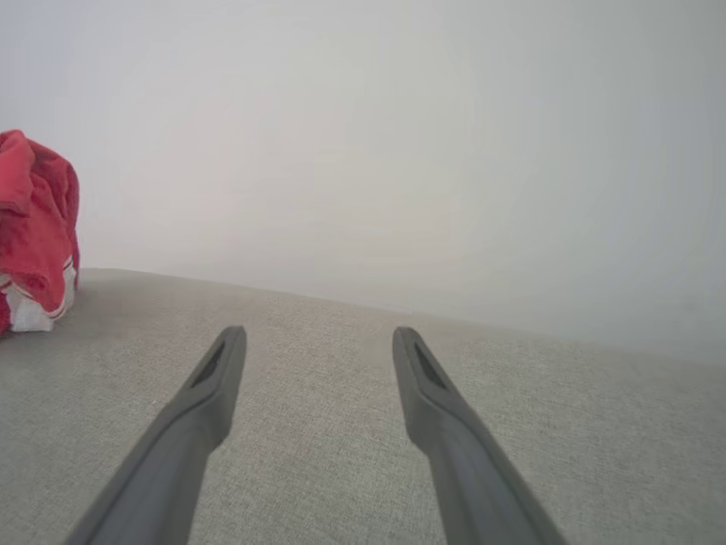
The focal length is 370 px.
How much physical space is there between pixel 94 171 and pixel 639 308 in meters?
0.844

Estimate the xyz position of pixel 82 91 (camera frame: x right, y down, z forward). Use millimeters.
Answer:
(-451, -292, 543)

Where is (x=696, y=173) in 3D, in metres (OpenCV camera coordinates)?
(0.327, -0.098, 0.402)

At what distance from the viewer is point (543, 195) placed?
453mm

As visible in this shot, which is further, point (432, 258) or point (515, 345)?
point (432, 258)

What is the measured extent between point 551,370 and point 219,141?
0.493 meters

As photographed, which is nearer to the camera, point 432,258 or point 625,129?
point 625,129

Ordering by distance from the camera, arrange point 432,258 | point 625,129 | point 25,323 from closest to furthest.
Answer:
1. point 25,323
2. point 625,129
3. point 432,258

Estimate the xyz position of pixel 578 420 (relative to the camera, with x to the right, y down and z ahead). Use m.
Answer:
(0.134, 0.093, 0.251)

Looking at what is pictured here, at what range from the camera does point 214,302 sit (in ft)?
1.255

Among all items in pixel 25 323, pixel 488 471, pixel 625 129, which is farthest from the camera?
pixel 625 129

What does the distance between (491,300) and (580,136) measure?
21.9 centimetres

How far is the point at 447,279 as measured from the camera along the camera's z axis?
535mm

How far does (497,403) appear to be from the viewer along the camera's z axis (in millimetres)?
259

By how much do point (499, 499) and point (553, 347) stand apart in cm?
28.9

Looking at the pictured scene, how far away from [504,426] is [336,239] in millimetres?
363

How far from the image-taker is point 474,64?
407 millimetres

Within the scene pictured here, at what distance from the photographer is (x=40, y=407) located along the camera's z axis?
24.3cm

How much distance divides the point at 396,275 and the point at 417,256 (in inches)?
1.69

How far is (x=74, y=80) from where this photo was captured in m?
0.537

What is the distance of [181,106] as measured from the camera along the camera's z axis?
0.513 metres

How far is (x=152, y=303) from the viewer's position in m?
0.379

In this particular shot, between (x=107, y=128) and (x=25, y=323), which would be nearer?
(x=25, y=323)
